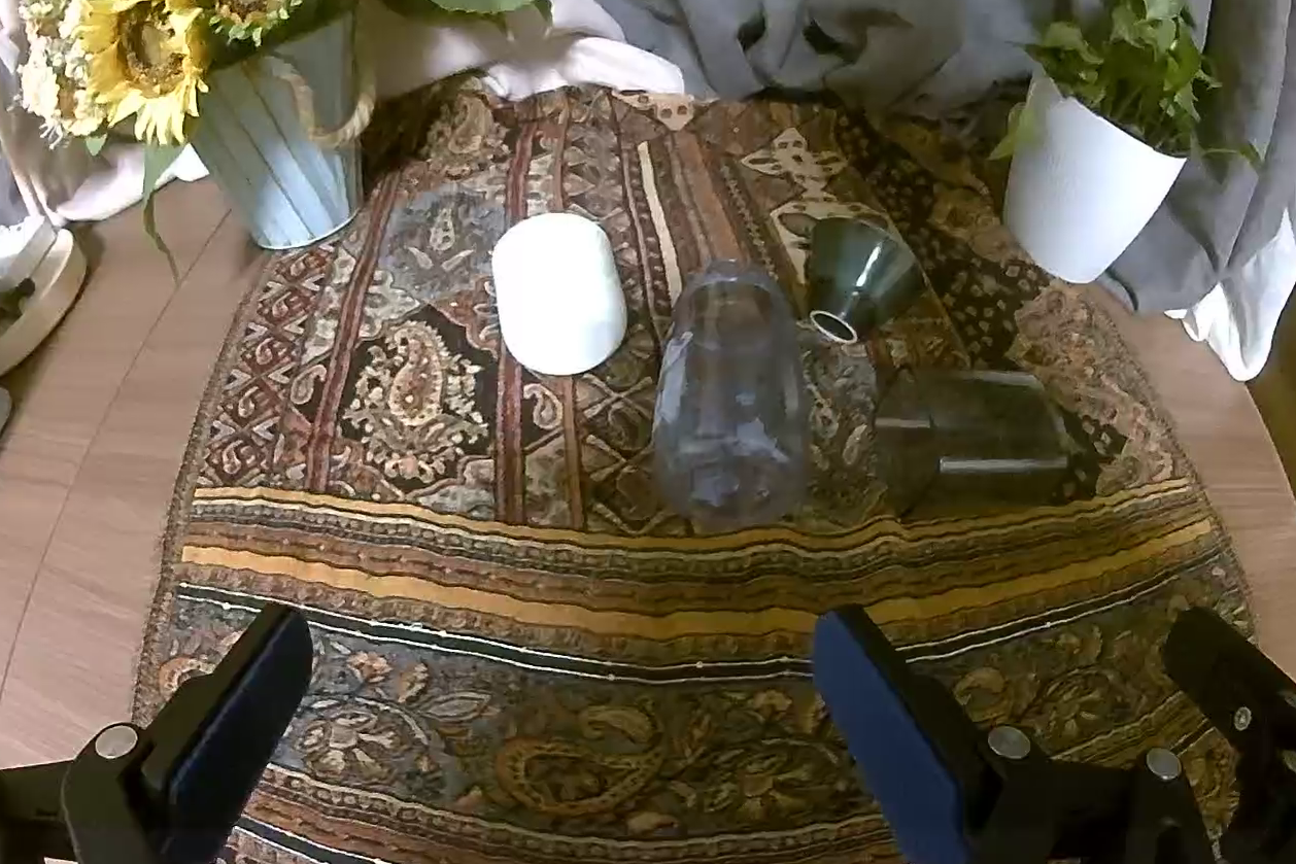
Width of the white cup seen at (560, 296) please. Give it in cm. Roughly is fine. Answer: 6 cm
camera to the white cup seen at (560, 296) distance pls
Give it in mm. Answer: 305 mm
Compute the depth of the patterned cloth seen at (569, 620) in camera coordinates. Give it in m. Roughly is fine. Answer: 0.27 m
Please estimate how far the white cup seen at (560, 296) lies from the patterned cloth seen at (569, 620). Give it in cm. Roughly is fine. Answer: 15 cm
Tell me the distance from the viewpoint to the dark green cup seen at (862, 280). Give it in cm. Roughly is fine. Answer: 32 cm
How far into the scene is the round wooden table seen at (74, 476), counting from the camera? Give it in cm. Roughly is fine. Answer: 33 cm
